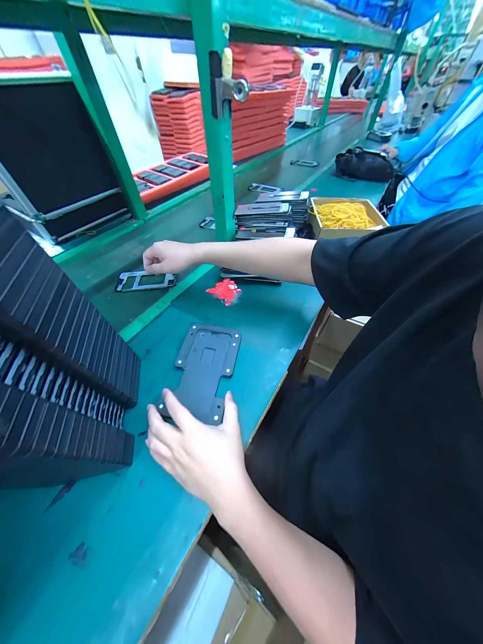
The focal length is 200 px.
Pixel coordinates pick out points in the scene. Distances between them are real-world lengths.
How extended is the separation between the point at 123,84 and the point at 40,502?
253.6 centimetres

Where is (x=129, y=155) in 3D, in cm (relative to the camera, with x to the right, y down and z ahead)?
(-111.5, -166.4, 202.6)

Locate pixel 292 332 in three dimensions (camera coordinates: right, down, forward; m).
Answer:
(0.115, 0.023, 0.459)

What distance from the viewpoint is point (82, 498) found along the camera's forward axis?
27.6 cm

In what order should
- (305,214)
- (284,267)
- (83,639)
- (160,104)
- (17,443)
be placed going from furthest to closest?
(160,104), (305,214), (284,267), (83,639), (17,443)

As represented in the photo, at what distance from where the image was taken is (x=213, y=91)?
356 mm

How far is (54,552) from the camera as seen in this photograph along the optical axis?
0.246 metres

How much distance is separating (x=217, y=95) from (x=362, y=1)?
3.142 ft

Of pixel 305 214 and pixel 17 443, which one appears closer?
pixel 17 443

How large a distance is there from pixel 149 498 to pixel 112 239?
73.8 cm

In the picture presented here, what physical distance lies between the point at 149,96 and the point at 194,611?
2.925m

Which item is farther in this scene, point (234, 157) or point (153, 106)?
point (153, 106)

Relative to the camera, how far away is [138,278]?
1.857 feet

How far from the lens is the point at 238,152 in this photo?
1189 millimetres

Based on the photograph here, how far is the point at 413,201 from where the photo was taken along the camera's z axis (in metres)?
1.132

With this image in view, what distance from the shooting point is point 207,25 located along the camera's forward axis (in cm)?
29.9

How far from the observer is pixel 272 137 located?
1.332 metres

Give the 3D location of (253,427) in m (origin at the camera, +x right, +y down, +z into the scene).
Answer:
(0.020, 0.169, 0.325)

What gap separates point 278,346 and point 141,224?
69.1 centimetres

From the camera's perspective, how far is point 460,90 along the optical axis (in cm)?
147.8

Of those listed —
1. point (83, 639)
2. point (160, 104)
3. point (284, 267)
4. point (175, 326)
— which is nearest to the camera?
point (83, 639)

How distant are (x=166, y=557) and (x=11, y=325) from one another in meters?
0.307

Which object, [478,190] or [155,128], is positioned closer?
[478,190]
